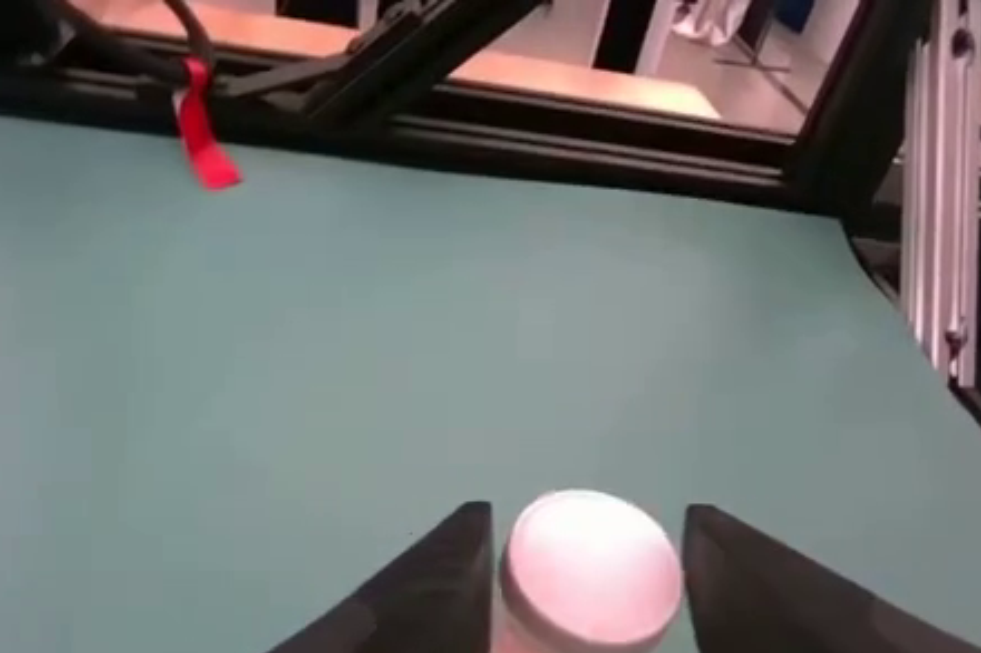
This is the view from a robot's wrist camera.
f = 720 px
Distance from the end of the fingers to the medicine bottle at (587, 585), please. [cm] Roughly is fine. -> 1 cm
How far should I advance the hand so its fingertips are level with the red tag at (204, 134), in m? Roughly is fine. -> 0.19 m
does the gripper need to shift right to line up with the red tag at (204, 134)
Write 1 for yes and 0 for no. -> 0
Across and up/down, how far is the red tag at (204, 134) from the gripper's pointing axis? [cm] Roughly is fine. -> left: 13 cm, then up: 6 cm
